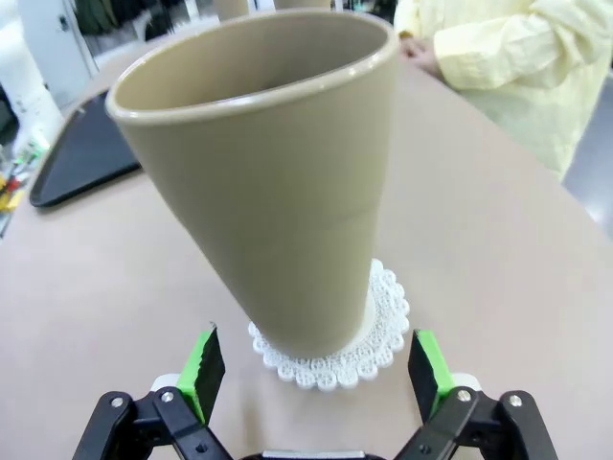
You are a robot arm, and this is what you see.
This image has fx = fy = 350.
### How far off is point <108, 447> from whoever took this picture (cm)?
6.8 cm.

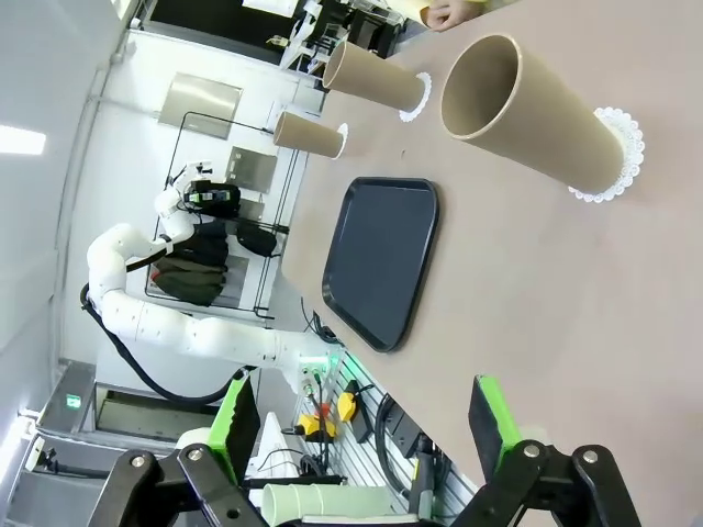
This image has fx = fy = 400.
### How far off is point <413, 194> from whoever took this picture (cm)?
59.7 cm.

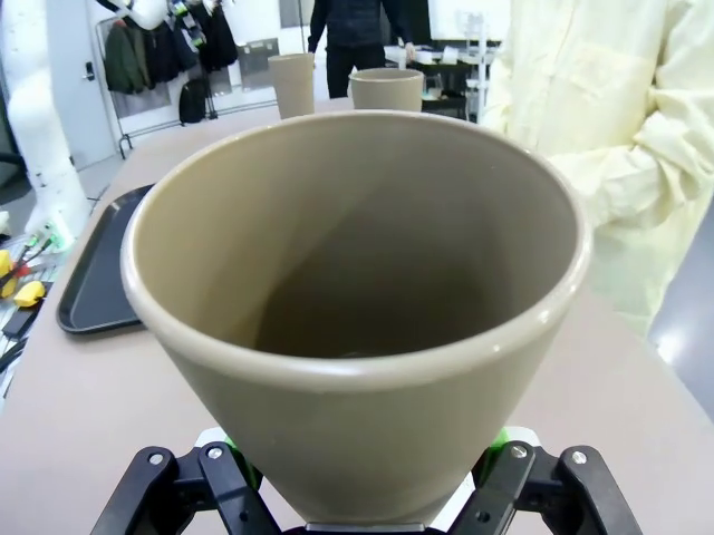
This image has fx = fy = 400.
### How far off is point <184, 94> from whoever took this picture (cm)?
339.1 cm.

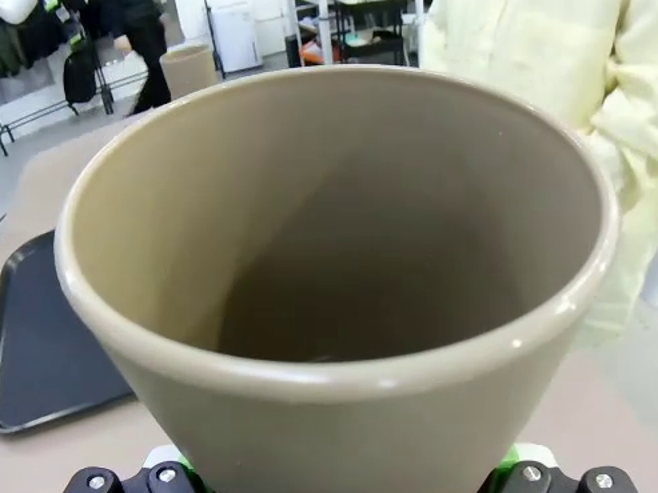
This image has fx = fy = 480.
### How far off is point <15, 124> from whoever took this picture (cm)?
351.9 cm.

